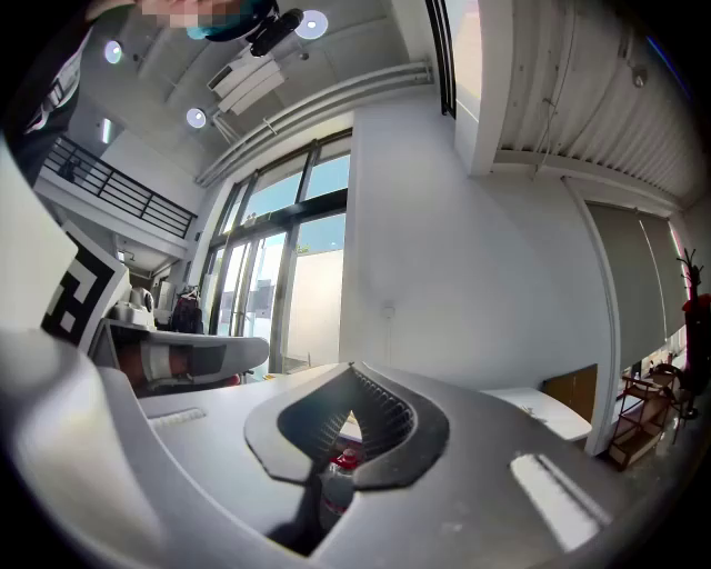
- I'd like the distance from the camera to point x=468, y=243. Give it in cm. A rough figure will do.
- Roughly 106 cm from the viewpoint.
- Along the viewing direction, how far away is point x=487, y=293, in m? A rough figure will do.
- Its depth is about 0.94 m.
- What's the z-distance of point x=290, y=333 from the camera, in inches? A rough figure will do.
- It's 69 in away.
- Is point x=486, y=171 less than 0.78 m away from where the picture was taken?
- no
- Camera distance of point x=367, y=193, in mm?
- Looks like 1492 mm.
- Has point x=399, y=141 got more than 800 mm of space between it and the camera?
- yes
